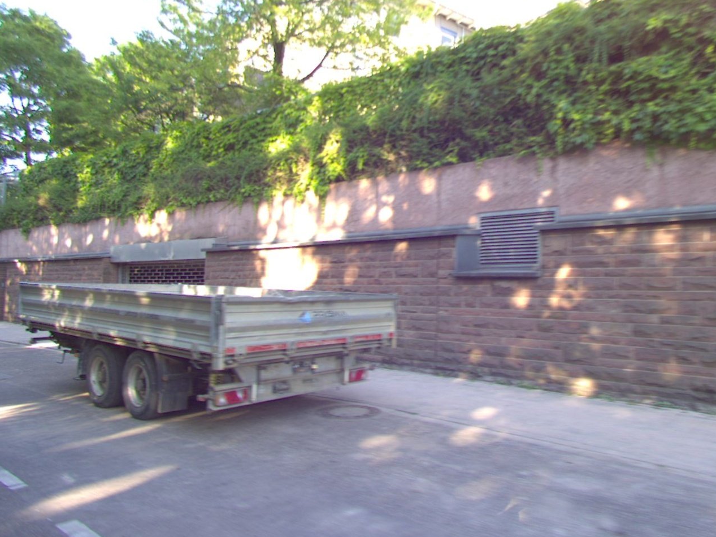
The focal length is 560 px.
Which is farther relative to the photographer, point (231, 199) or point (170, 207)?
point (170, 207)

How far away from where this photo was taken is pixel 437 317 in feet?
30.5

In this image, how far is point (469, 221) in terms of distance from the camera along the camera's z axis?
961cm

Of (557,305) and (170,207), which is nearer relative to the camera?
(557,305)

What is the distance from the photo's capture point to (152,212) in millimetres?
17464

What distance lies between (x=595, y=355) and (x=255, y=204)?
30.1 feet

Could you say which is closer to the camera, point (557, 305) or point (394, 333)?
point (394, 333)

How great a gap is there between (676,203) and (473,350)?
3.58 metres

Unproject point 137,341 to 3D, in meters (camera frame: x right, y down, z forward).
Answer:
(-2.30, 0.75, 6.23)

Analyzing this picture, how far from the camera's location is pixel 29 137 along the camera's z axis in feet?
91.9

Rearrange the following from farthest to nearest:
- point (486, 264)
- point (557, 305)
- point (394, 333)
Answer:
1. point (486, 264)
2. point (557, 305)
3. point (394, 333)

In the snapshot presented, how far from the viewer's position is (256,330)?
5487 mm

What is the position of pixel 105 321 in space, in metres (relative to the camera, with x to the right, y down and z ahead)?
(-2.85, 0.60, 6.76)

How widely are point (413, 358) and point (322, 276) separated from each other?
2764 mm

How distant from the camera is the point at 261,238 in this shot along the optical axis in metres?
13.9

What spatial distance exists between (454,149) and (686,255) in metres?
4.55

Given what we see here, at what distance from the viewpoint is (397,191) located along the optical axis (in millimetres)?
10900

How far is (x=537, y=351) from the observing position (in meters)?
7.97

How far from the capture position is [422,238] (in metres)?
9.65

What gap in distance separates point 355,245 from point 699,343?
6.21 metres

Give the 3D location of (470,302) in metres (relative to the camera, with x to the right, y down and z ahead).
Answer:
(1.81, 0.52, 8.86)

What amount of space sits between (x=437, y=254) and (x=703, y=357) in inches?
170

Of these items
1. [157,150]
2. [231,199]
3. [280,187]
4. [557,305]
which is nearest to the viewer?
[557,305]
